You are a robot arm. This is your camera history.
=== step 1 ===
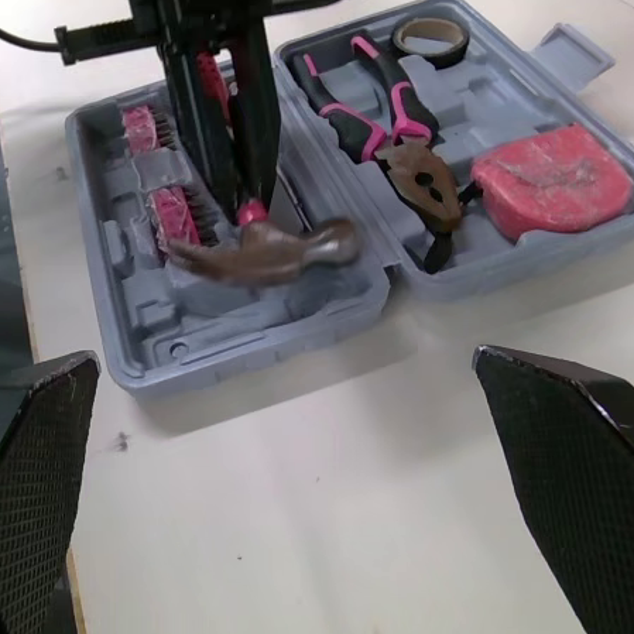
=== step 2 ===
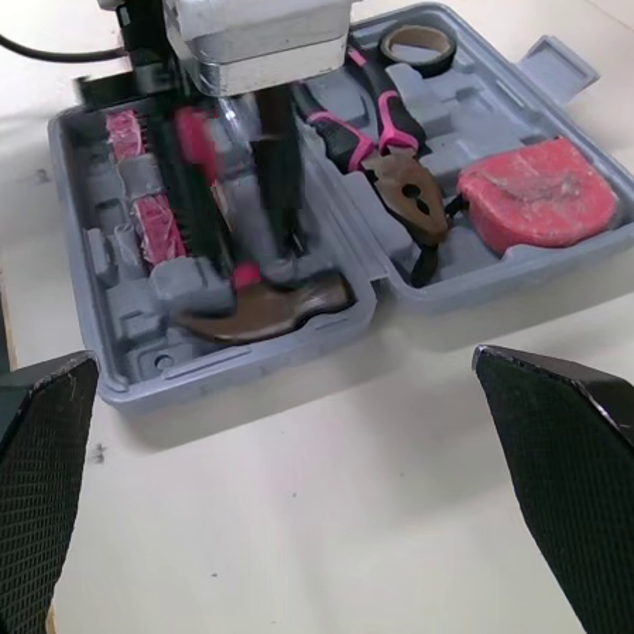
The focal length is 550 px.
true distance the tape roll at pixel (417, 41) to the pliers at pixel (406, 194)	0.135 m
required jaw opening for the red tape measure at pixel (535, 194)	0.060 m
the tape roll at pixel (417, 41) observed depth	0.335 m
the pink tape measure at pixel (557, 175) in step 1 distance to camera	0.241 m
